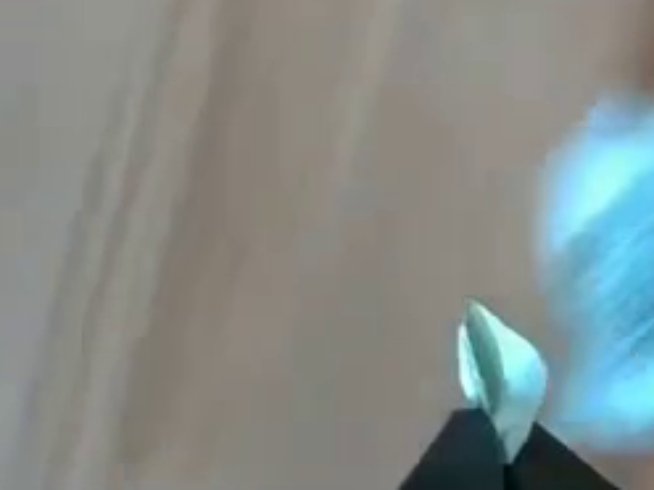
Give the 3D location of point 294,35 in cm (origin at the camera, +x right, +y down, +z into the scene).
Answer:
(-0.6, -4.1, 17.4)

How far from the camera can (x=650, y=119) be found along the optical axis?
0.17m

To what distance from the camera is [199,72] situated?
0.566ft

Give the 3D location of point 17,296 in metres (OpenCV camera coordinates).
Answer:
(-0.058, 0.010, 0.168)

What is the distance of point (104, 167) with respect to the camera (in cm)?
17.0

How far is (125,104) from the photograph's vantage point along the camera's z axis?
0.17m

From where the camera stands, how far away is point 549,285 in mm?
171

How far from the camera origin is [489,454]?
3.52 inches

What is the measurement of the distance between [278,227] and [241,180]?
0.01 m

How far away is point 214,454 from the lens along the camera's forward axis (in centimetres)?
16.7

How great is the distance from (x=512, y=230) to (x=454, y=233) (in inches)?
0.48

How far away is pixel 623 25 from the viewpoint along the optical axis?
17.8cm

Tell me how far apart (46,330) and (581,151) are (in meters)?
0.11

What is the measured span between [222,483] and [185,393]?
19mm
